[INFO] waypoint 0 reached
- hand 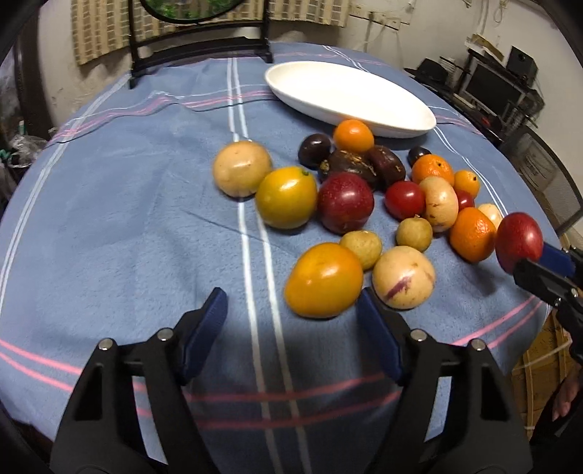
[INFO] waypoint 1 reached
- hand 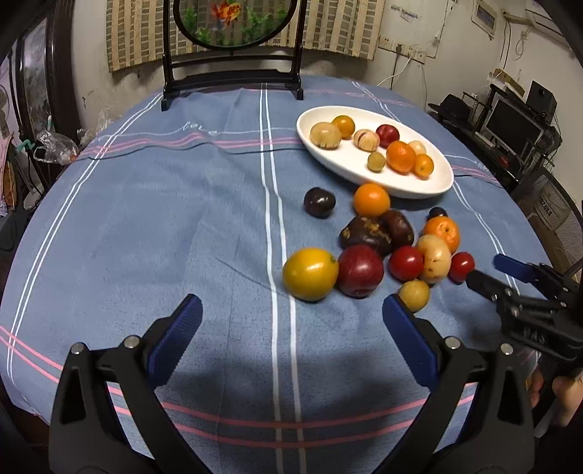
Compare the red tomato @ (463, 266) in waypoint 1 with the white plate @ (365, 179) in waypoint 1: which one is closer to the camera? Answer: red tomato
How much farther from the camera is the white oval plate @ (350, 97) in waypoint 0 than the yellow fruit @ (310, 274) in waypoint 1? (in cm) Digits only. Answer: 15.1
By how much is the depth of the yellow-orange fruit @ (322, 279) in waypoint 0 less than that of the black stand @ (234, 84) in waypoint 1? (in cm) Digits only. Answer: 40.7
